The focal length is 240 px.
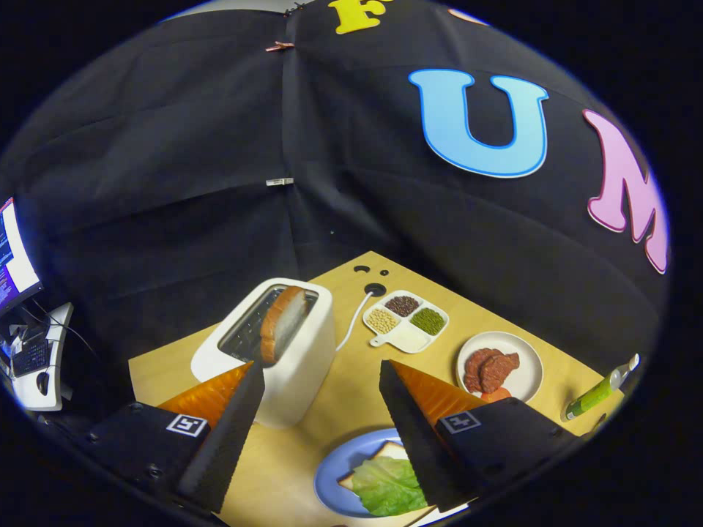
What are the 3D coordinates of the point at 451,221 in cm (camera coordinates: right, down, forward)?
(25.6, -12.3, 56.6)

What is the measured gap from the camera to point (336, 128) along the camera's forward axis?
681mm

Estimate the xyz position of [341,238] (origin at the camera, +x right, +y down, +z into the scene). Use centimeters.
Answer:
(-3.7, -11.0, 93.3)

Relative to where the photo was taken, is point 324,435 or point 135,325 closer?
point 324,435

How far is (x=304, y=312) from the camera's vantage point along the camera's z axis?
293 millimetres

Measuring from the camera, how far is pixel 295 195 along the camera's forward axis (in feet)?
2.954

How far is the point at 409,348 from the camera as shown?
0.415 metres

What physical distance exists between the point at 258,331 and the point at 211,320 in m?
0.710

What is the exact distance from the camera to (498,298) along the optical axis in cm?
53.5

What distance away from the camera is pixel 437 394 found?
0.095 meters

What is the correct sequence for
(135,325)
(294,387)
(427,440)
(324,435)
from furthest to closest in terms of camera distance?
(135,325), (324,435), (294,387), (427,440)

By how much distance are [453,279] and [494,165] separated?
1.207 feet

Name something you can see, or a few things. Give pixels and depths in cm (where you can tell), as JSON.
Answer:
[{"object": "white toaster", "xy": [299, 366], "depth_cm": 23.5}, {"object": "leafy greens", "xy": [387, 486]}, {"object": "green bottle", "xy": [596, 395]}, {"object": "blue plate", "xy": [333, 465]}, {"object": "white divided dish", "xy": [406, 322], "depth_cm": 46.5}, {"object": "white plate", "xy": [528, 372]}]

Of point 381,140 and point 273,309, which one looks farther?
point 381,140

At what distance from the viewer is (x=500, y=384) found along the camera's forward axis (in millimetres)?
314

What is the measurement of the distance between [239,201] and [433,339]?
769 millimetres

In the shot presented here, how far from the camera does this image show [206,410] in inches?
2.81

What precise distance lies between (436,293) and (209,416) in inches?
22.88
